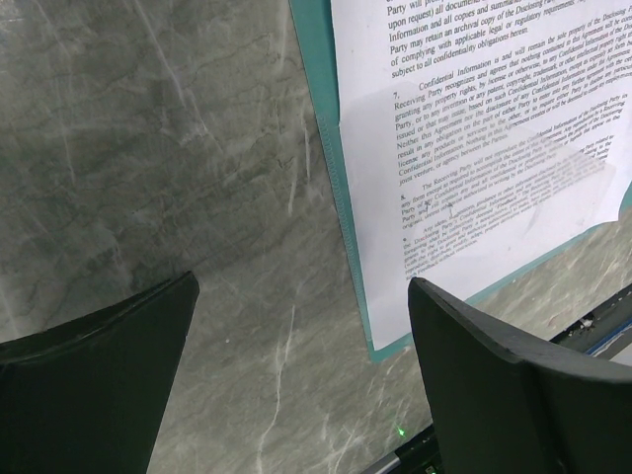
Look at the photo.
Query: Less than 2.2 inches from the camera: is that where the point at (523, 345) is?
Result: no
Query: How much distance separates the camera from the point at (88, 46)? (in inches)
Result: Estimated at 4.1 inches.
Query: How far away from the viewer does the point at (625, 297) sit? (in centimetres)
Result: I'd estimate 40.0 centimetres.
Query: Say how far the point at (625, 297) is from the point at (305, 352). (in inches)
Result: I get 15.1 inches.
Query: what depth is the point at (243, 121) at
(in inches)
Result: Roughly 5.3 inches.
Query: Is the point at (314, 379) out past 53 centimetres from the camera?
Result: no
